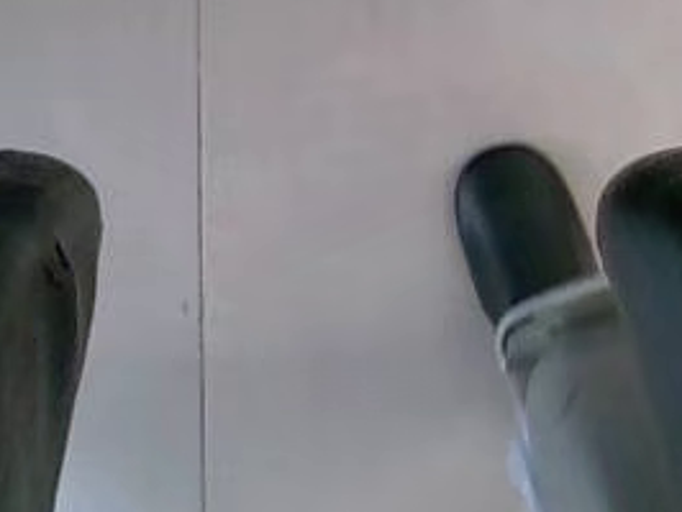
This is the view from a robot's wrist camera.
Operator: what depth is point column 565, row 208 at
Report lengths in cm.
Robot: approximately 58.5 cm
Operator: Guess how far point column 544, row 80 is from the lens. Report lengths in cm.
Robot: approximately 60.3 cm
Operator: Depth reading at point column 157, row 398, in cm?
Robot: approximately 63.6 cm
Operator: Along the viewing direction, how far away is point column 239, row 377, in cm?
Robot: approximately 63.2 cm
